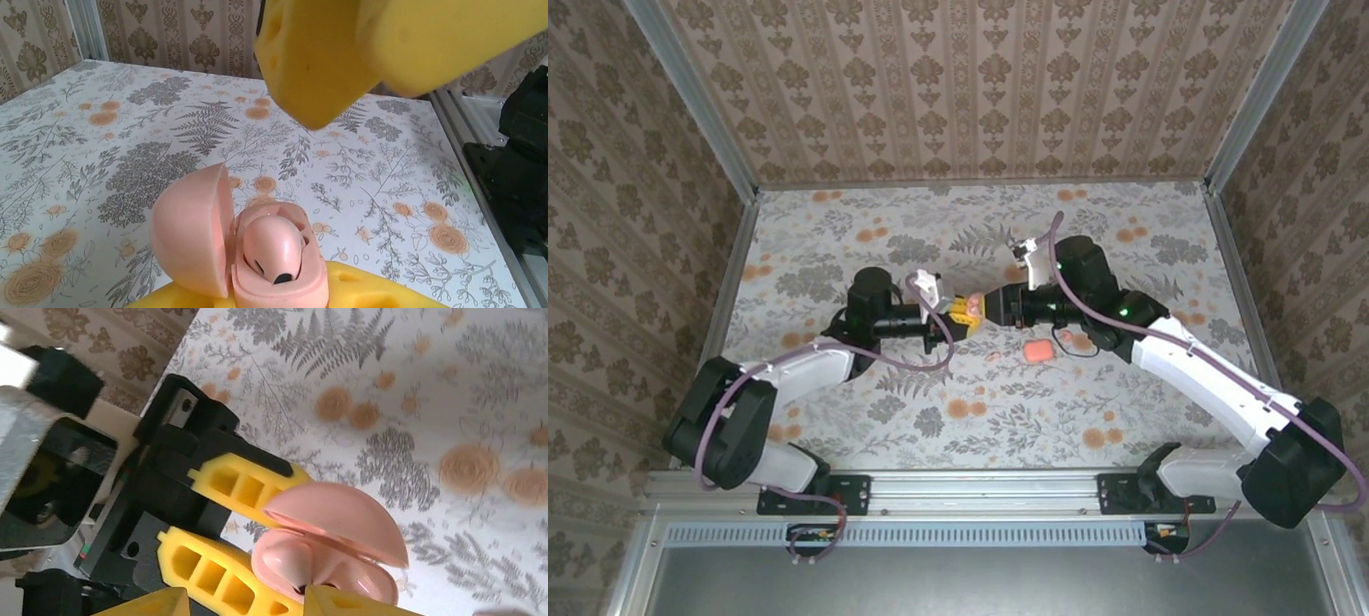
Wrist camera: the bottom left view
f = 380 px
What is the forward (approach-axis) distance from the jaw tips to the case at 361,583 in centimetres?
2.0 centimetres.
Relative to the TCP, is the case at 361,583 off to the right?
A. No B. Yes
B. Yes
